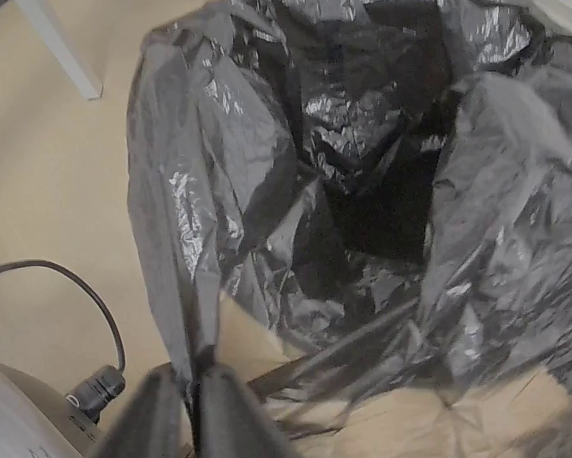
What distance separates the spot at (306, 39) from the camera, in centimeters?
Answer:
The spot at (306, 39) sits about 16.6 cm away.
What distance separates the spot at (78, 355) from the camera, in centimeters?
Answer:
The spot at (78, 355) sits about 31.5 cm away.
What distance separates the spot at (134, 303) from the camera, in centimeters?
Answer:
The spot at (134, 303) sits about 33.8 cm away.
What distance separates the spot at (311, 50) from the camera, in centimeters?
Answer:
The spot at (311, 50) sits about 17.5 cm away.
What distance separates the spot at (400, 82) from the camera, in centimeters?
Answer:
The spot at (400, 82) sits about 20.0 cm away.
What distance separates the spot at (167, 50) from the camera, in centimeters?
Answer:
The spot at (167, 50) sits about 10.5 cm away.
